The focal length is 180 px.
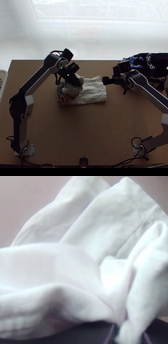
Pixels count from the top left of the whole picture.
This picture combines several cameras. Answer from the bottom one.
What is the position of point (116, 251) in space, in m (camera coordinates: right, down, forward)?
(0.040, -0.010, 0.224)

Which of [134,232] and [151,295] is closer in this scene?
[151,295]

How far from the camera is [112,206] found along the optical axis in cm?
23.9

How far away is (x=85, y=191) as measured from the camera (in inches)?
9.68

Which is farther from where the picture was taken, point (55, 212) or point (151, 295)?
point (55, 212)

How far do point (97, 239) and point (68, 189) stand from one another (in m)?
0.093

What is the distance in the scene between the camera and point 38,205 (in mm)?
258

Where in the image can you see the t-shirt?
(38, 275)

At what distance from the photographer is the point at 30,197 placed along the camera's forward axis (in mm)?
257

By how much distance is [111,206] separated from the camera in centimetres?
23.9

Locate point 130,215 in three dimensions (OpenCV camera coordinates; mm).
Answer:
(62, -61, 241)

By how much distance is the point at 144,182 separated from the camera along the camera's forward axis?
308 mm

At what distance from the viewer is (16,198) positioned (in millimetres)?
253

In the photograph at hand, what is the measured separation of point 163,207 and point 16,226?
0.252 metres

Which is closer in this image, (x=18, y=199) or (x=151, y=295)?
(x=151, y=295)

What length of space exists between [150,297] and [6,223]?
22.7 centimetres

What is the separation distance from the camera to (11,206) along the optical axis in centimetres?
24.9

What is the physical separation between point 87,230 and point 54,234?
0.042m
